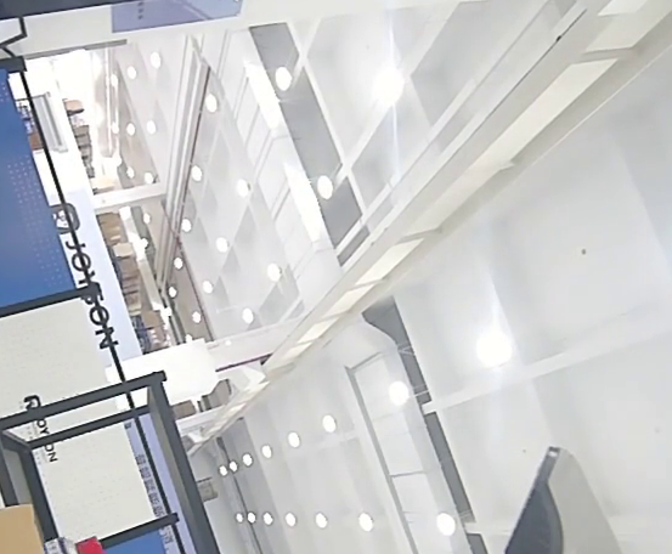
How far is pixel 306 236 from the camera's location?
6.562 m

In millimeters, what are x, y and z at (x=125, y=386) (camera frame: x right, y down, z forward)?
(-423, 212, 1131)

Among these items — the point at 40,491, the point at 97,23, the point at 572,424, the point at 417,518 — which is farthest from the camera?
the point at 417,518

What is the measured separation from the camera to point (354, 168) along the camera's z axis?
20.671 ft

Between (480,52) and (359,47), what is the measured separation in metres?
1.040

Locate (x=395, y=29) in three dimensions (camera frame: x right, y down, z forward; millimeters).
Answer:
(485, -2065, 5689)

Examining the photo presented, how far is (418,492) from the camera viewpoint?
6.065 metres

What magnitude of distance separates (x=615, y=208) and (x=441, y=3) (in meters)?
2.123

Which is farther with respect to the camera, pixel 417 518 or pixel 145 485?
pixel 417 518

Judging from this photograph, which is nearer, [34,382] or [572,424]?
[34,382]

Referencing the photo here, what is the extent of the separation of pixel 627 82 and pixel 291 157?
296.5 cm

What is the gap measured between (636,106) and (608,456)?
2.845m

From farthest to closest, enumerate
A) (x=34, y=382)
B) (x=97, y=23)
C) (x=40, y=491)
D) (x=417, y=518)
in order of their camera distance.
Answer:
(x=417, y=518), (x=97, y=23), (x=34, y=382), (x=40, y=491)

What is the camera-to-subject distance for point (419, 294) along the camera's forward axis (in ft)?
21.185

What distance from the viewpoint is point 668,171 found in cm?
508.6

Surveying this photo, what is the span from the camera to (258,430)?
7093 mm

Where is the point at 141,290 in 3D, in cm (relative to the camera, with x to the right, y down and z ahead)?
(-206.2, 11.7, 618.7)

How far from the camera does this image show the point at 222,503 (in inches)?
260.81

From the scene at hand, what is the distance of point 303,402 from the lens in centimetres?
709.1

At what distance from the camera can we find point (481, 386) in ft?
18.911

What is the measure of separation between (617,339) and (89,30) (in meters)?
4.458

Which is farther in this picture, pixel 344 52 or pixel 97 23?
pixel 344 52

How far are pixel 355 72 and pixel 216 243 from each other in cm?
226.8
